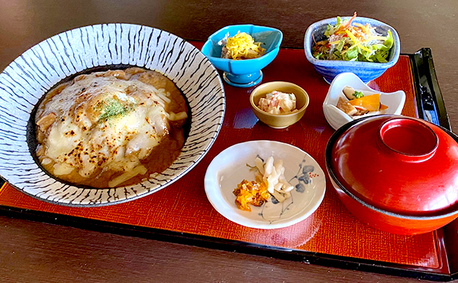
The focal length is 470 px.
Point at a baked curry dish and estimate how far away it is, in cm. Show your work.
Position in the image: (111, 127)
Opposite edges: (38, 142), (186, 112)
Size in the image = √((186 - 38)² + (142 - 112)²) = 151 px
Physical size ≈ 16.9 cm
Distance from the camera = focal length × physical size / size in the image = 470 × 16.9 / 151 = 52.6 cm
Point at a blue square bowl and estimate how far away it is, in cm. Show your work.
Position in the image: (349, 66)
Opposite edges: (304, 48), (398, 55)
Size in the image = √((398 - 304)² + (55 - 48)²) = 94 px
Physical size ≈ 11.7 cm
Distance from the camera = focal length × physical size / size in the image = 470 × 11.7 / 94 = 58.5 cm
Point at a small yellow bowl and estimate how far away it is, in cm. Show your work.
Position in the image: (279, 117)
Opposite edges: (249, 102), (308, 104)
Size in the image = √((308 - 249)² + (104 - 102)²) = 59 px
Physical size ≈ 6.9 cm
Distance from the camera = focal length × physical size / size in the image = 470 × 6.9 / 59 = 55.0 cm
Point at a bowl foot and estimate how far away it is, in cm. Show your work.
Position in the image: (243, 79)
Opposite edges: (224, 79), (262, 79)
Size in the image = 262 - 224 = 38 px
Physical size ≈ 5.0 cm
Distance from the camera = focal length × physical size / size in the image = 470 × 5.0 / 38 = 61.8 cm
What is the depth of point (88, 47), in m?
0.619
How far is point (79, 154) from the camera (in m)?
0.513
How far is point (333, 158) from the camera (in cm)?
44.2
